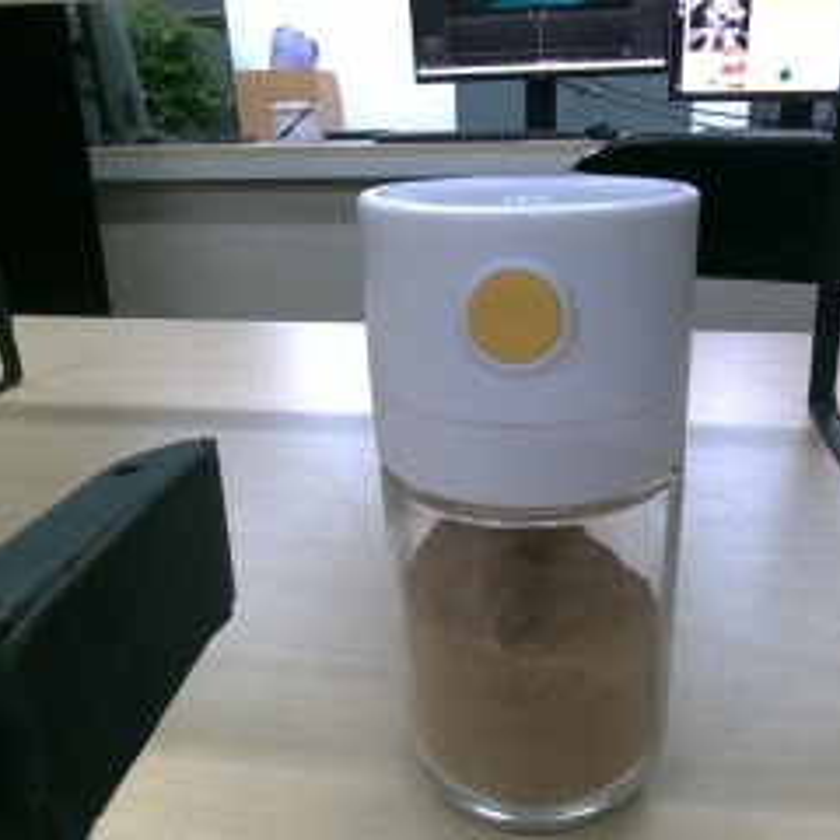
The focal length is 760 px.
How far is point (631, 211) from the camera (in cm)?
11.1
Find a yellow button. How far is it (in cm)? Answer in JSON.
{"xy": [516, 316], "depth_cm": 11.2}
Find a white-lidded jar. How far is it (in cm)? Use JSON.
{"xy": [526, 267], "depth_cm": 11.0}
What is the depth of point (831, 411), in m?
0.371
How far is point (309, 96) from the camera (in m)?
4.267
